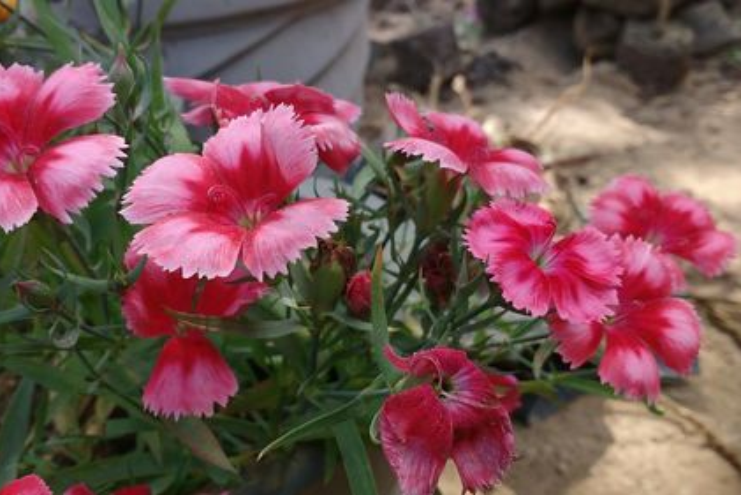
- If I'm looking through this camera, how far away is the pink flower at <233, 201>? Reply in plain English.
- About 9.7 inches.
- If I'm looking through this camera, how far away is the surface at <507, 177>? Reply in plain English.
- About 10.6 inches.
- If I'm looking through this camera, how far away is the green leaf at <381, 321>? Reply in plain English.
- About 9.7 inches.
- If I'm looking through this camera, how far away is the flower petal at <192, 243>? Reply in plain English.
- About 9.1 inches.
- If I'm looking through this camera, how far away is the surface at <222, 252>? Reply in plain English.
- About 9.1 inches.
